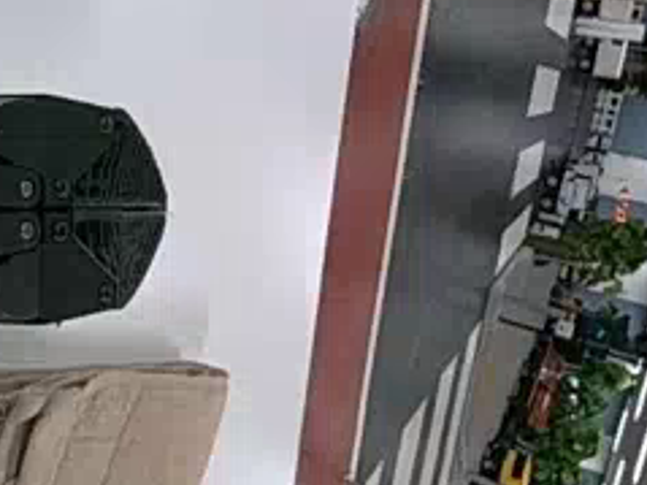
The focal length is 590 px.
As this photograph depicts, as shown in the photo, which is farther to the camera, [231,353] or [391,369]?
[391,369]

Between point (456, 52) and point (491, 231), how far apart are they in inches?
109.37

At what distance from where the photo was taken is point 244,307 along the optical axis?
0.473 meters

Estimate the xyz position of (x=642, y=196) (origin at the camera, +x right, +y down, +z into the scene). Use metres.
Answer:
(6.644, -0.952, 11.722)

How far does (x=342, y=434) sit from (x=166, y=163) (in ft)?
11.018

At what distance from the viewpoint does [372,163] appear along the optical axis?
284.6 cm

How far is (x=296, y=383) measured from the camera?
0.596 metres

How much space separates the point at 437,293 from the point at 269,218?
4.263 meters

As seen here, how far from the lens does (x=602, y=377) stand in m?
10.198

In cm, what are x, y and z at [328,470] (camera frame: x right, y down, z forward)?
(3.7, 129.6, 342.6)

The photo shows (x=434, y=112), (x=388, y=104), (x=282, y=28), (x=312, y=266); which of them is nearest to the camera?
(x=282, y=28)

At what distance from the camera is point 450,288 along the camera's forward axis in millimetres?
4920

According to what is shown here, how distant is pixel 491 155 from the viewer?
510.4 centimetres

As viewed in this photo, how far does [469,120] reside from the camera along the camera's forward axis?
13.681ft

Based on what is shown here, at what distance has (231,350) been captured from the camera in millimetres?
472

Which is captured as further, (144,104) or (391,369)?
(391,369)

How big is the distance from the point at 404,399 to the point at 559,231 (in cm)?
552.1

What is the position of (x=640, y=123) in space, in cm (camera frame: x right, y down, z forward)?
(660.9, -248.1, 1167.7)

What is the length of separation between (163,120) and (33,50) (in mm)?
88

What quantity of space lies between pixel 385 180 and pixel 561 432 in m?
8.850

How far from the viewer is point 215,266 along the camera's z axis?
1.381 ft

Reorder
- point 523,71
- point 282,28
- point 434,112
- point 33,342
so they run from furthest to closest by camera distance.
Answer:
point 523,71, point 434,112, point 282,28, point 33,342
